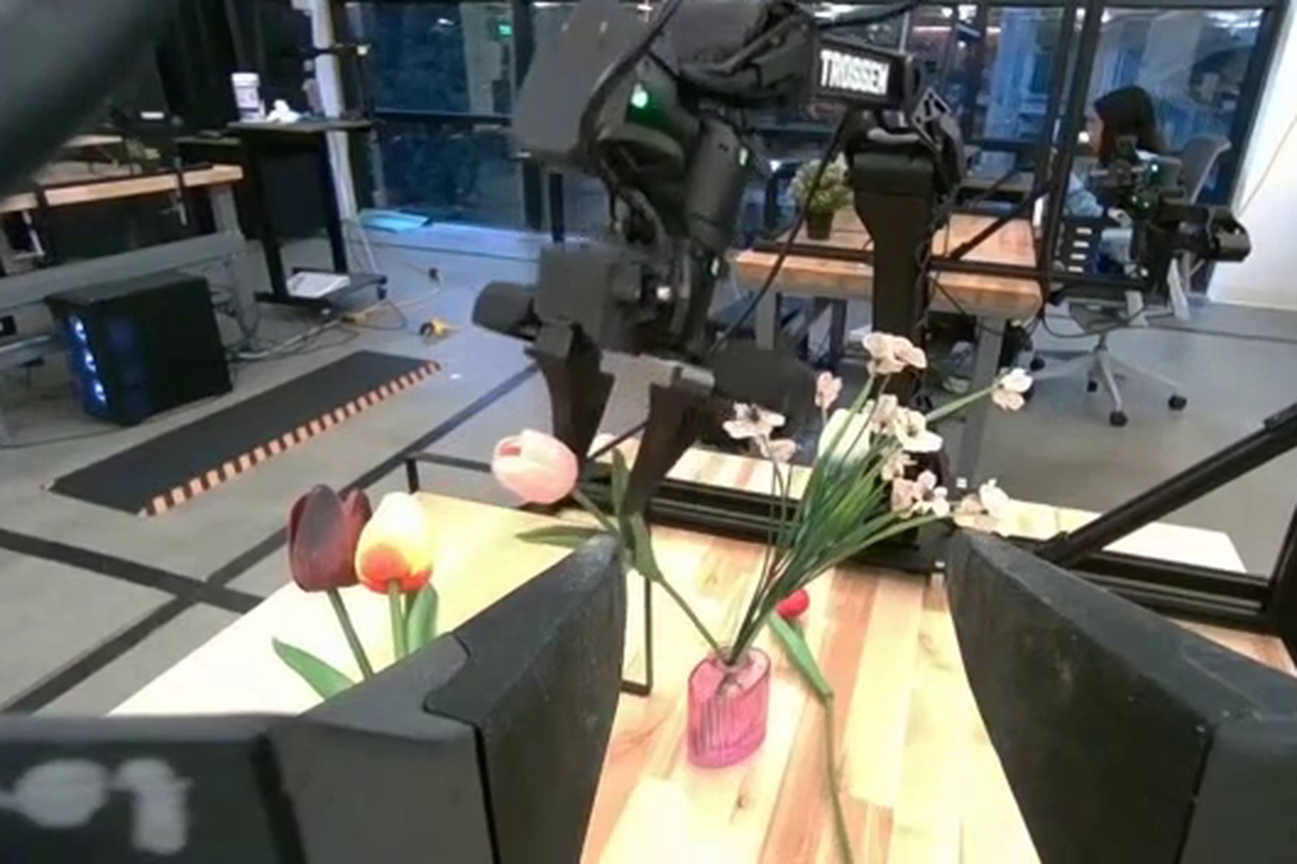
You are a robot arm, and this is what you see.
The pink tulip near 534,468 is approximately 4.1 cm in width.
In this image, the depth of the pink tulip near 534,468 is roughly 39.6 cm.
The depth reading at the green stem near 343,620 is 34.5 cm.
